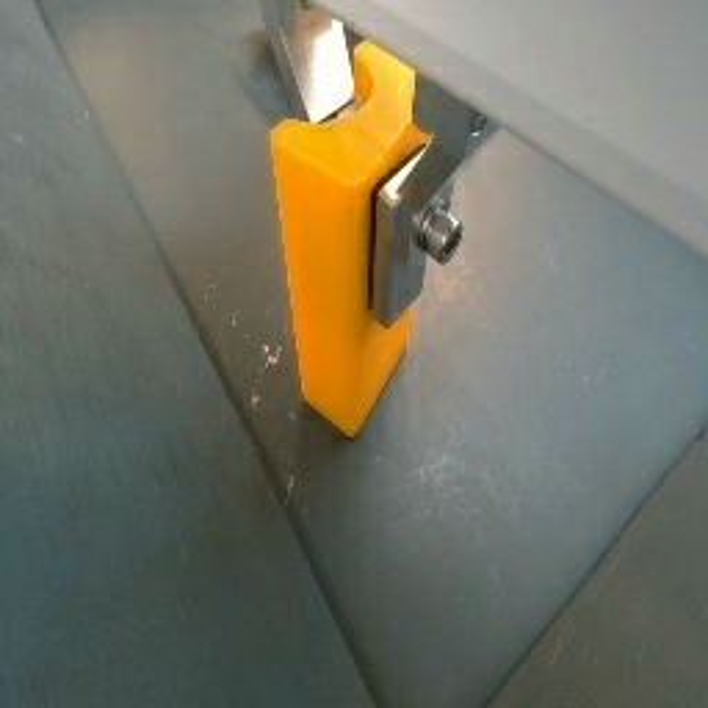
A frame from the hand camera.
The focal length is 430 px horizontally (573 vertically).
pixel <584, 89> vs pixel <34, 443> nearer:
pixel <584, 89>
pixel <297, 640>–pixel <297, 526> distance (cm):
4
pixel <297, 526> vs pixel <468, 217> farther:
pixel <468, 217>
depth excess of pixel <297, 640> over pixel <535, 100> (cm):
7
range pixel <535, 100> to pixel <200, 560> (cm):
12
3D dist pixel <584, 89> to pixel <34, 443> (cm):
14
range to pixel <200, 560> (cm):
13
